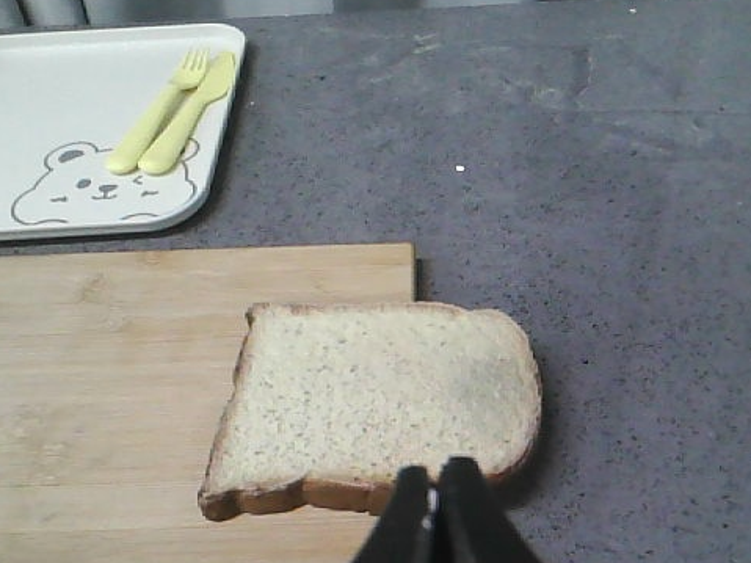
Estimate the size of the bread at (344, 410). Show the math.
Real size ~ 13.5 cm
Edges: (225, 412), (540, 409)
Size in the image = sqrt((540 - 225)**2 + (412 - 409)**2) = 315 px
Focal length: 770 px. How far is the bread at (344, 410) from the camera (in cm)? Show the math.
Distance from the camera = focal length * real size / size in the image = 770 * 13.5 / 315 = 33.0 cm
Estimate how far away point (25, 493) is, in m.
0.327
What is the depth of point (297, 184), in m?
0.505
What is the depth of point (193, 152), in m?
0.526
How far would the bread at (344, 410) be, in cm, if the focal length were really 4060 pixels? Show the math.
Distance from the camera = focal length * real size / size in the image = 4060 * 13.5 / 315 = 174.0 cm
